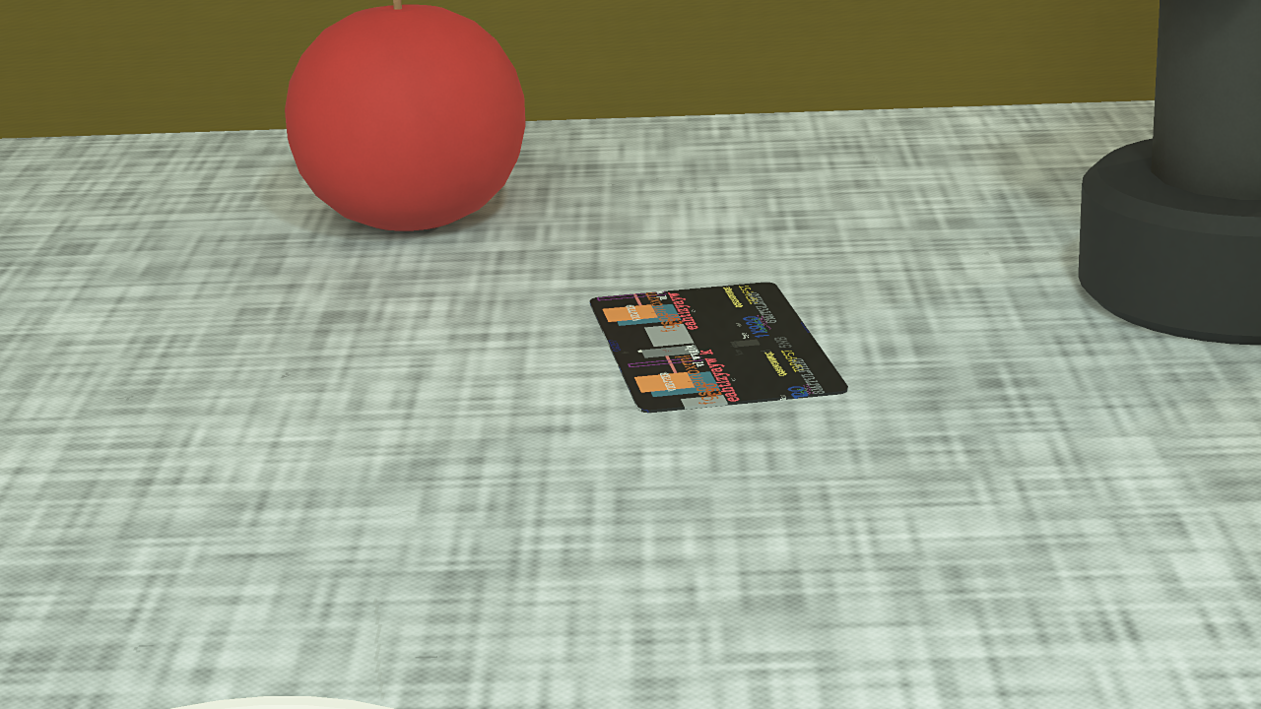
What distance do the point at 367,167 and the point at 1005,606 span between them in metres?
0.283

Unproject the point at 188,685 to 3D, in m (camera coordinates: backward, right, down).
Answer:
(-0.434, -0.086, 0.064)

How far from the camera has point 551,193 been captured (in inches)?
28.81

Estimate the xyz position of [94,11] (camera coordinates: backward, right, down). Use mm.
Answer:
(-1105, -265, -170)

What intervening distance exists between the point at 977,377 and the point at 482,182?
0.600ft

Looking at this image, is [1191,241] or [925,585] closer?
[925,585]

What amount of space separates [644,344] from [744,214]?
11.9 cm

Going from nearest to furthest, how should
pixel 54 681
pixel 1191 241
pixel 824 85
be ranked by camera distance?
1. pixel 54 681
2. pixel 1191 241
3. pixel 824 85

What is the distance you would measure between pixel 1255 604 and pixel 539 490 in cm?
16.1

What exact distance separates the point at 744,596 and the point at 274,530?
0.110 meters

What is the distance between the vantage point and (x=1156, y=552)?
1.551ft

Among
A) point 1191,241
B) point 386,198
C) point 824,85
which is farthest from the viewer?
point 824,85

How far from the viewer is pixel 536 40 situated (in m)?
1.109

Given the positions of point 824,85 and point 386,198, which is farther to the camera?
point 824,85

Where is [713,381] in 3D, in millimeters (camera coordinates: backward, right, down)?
(-570, 21, 7)

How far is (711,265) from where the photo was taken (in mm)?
658

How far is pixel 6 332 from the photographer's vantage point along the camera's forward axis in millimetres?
626

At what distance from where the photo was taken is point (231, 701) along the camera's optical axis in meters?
0.390

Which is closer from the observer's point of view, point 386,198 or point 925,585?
point 925,585

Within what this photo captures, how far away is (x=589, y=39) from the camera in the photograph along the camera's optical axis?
110.8 centimetres

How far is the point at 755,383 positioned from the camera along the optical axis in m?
0.568

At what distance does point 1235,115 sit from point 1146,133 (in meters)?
0.197

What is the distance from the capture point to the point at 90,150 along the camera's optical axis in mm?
802
